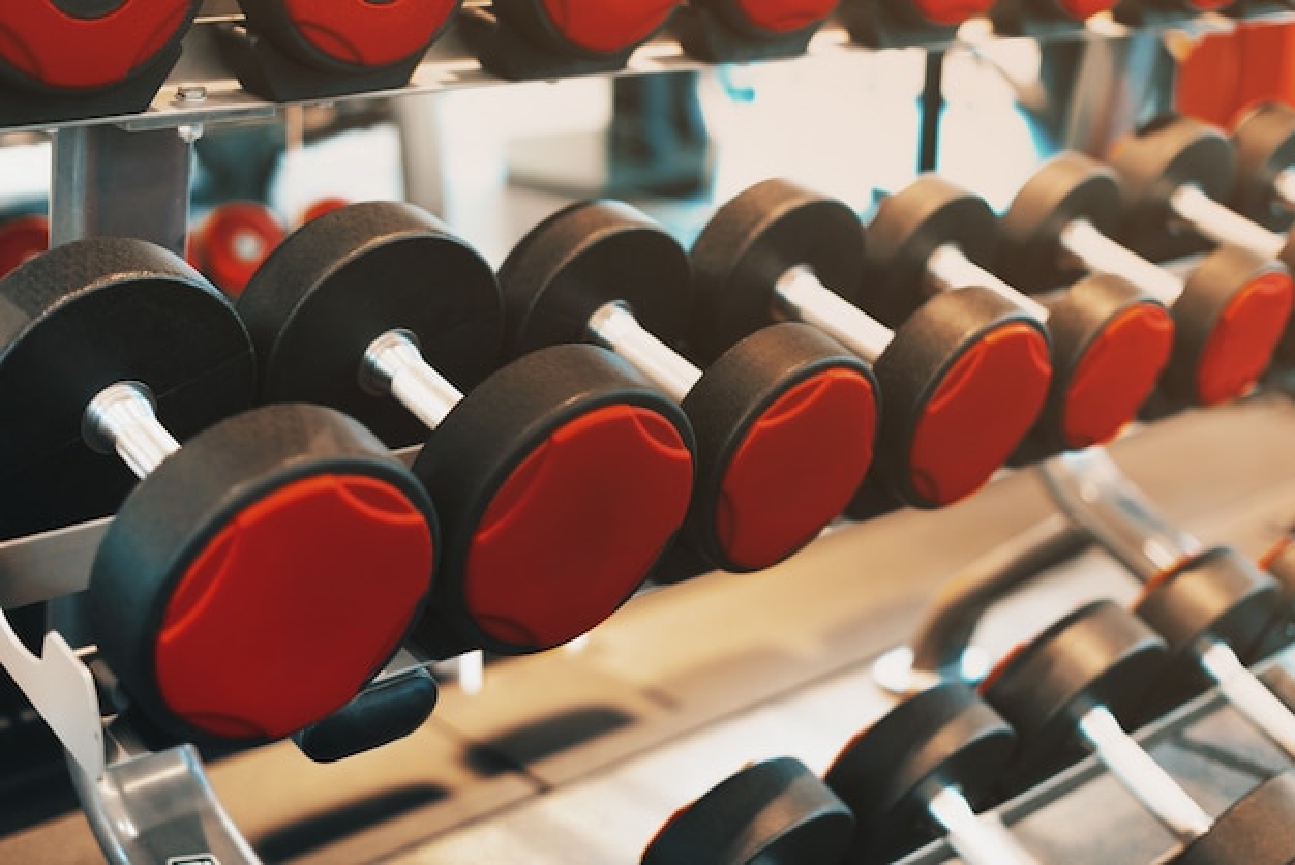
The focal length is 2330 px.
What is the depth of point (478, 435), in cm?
122.6
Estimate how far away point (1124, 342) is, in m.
1.606
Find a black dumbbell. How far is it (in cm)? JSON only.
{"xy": [487, 452], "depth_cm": 121.8}
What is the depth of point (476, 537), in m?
1.223
